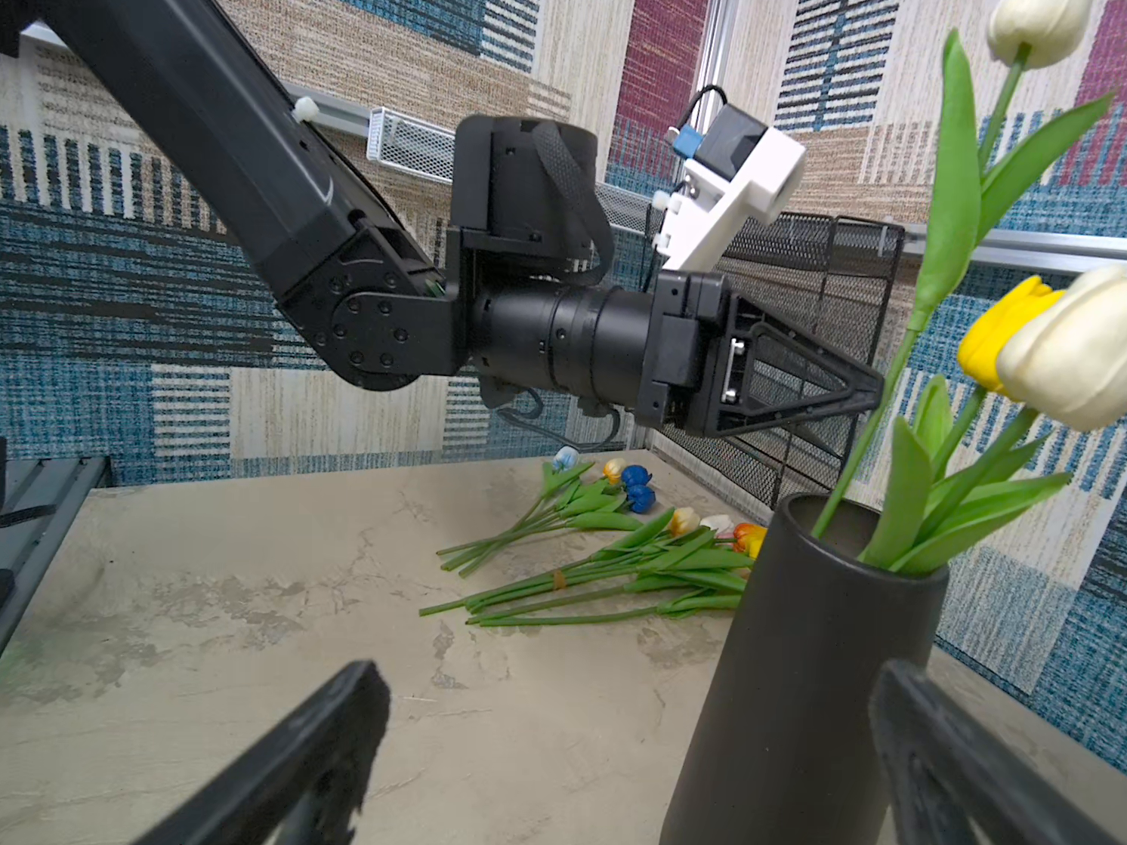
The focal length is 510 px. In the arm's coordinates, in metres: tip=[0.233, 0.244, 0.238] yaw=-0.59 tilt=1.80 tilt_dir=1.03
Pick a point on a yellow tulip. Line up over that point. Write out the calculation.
Yellow tulip: pixel (997, 322)
Where the gripper would land: below the picture
Offset right in the picture ≈ 0.138 m
Offset up in the picture ≈ 0.126 m
Picture right, in the arm's axes = (cos(yaw), sin(yaw)) = (cos(-0.59), sin(-0.59)) = (0.831, -0.556)
Picture up, in the arm's axes = (-sin(yaw), cos(yaw)) = (0.556, 0.831)
Move = offset right × picture right + offset up × picture up = 0.138 × (0.831, -0.556) + 0.126 × (0.556, 0.831) = (0.185, 0.028) m
Goal = tip + move = (0.233, 0.244) + (0.185, 0.028) = (0.418, 0.272) m
Length of the move = √(0.185² + 0.028²) = 0.187 m
Lined up to begin with (within 0.02 m)? 0.187 ≥ 0.02, so no
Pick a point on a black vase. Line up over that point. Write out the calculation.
Black vase: pixel (781, 794)
Where the gripper would land: below the picture
Offset right in the picture ≈ 0.088 m
Offset up in the picture ≈ 0.091 m
Picture right, in the arm's axes = (cos(yaw), sin(yaw)) = (cos(-0.59), sin(-0.59)) = (0.831, -0.556)
Picture up, in the arm's axes = (-sin(yaw), cos(yaw)) = (0.556, 0.831)
Move = offset right × picture right + offset up × picture up = 0.088 × (0.831, -0.556) + 0.091 × (0.556, 0.831) = (0.124, 0.027) m
Goal = tip + move = (0.233, 0.244) + (0.124, 0.027) = (0.357, 0.271) m
Length of the move = √(0.124² + 0.027²) = 0.127 m
Lined up to begin with (within 0.02 m)? 0.127 ≥ 0.02, so no
